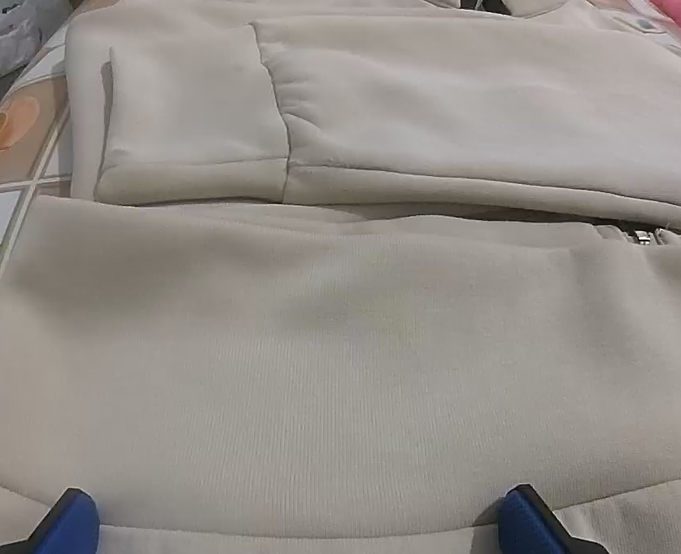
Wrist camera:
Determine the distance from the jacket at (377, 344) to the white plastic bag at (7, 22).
65.4 in
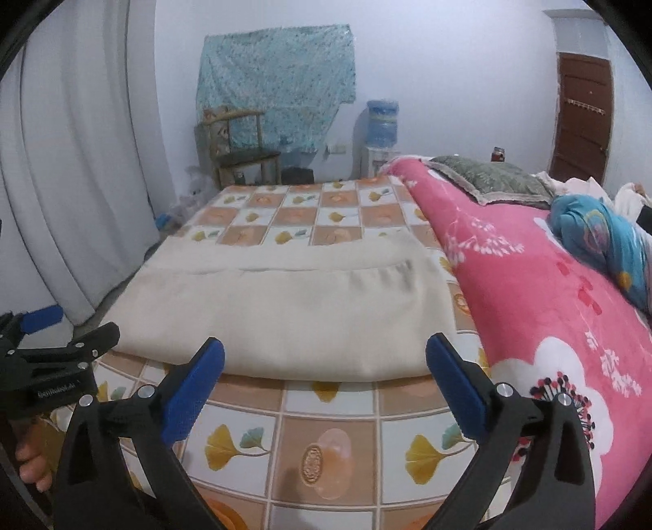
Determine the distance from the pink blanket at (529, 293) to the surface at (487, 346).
4.6 in
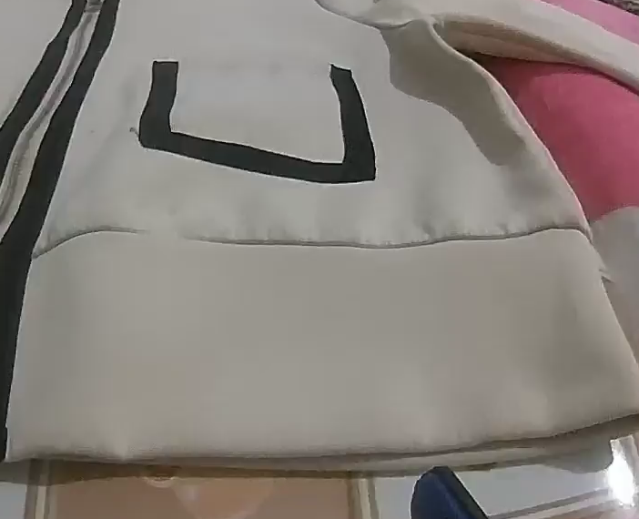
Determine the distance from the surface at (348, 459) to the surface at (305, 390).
1.1 in
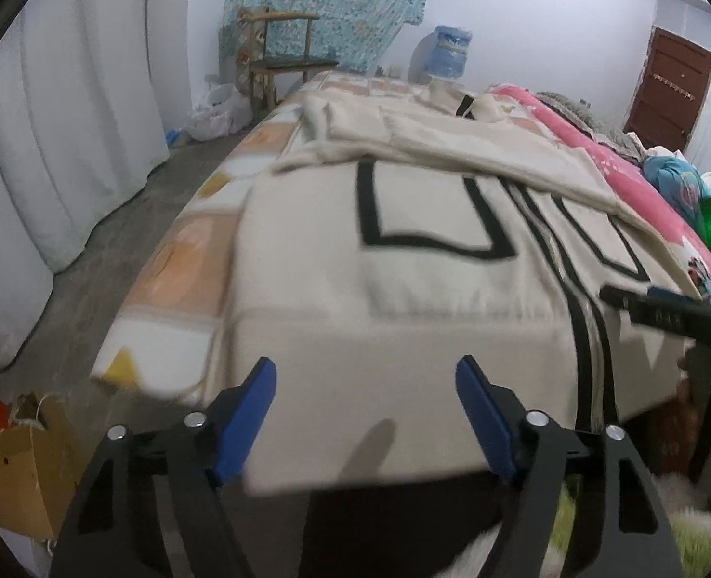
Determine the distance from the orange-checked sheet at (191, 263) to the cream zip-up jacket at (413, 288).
5.6 in
